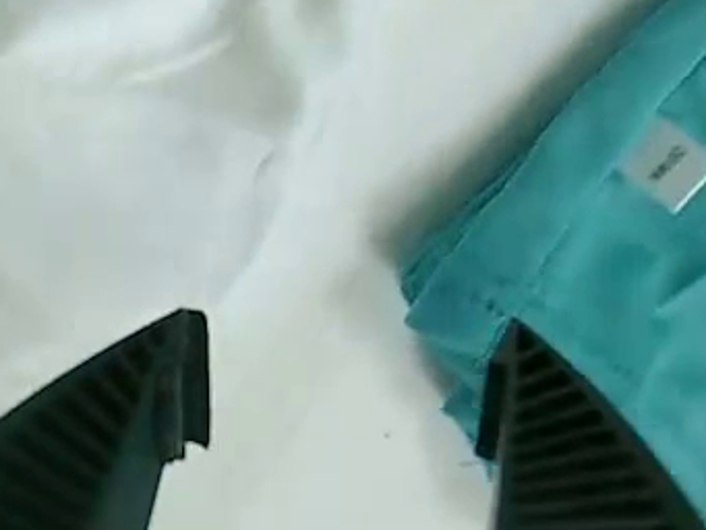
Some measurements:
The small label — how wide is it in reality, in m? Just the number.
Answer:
0.015
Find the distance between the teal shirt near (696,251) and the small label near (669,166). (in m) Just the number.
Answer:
0.020
